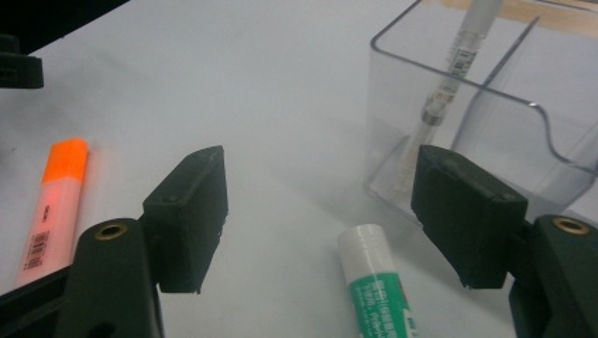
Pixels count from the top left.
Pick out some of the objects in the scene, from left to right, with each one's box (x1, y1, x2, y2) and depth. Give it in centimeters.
- orange highlighter: [17, 138, 87, 287], 18.4 cm
- green white glue stick: [337, 224, 419, 338], 13.2 cm
- clear plastic container: [364, 0, 598, 221], 9.1 cm
- clear plastic syringe: [395, 0, 504, 201], 12.3 cm

